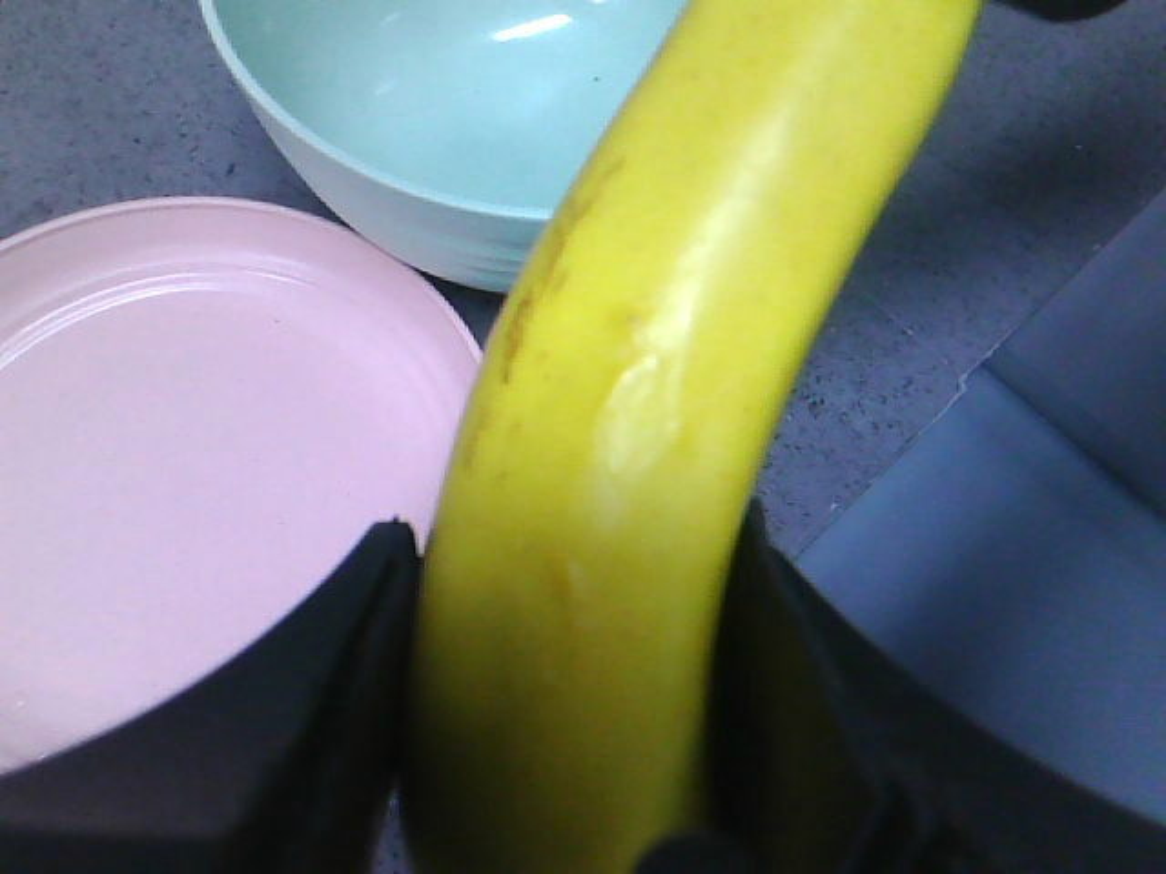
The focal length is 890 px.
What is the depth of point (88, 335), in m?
0.29
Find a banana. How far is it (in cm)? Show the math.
Position in the image: (676, 421)
Opposite edges: (486, 360), (761, 457)
Apparent span = √((761 - 486)² + (457 - 360)²) = 292 px
Actual span ≈ 3.5 cm
Depth = focal length · actual span / apparent span = 890 · 3.5 / 292 = 10.7 cm
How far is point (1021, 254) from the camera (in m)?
0.36
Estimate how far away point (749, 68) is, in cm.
10.6
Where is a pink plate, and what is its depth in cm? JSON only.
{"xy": [164, 456], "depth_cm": 28.0}
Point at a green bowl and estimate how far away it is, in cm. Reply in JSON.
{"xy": [418, 110], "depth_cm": 34.2}
